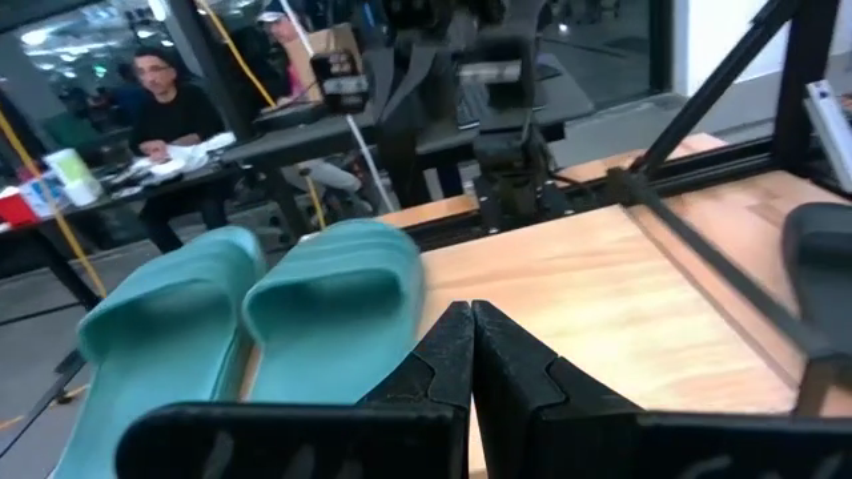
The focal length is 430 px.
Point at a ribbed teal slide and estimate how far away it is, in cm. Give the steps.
Position in the image: (164, 339)
Opposite edges: (80, 340), (242, 371)
Apparent size = sqrt((242 - 80)**2 + (371 - 340)**2) = 165 px
Physical size ~ 10.9 cm
Distance from the camera = focal length * physical size / apparent size = 430 * 10.9 / 165 = 28.4 cm
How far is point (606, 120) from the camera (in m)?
3.183
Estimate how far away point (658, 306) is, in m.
0.246
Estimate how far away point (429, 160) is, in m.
0.894
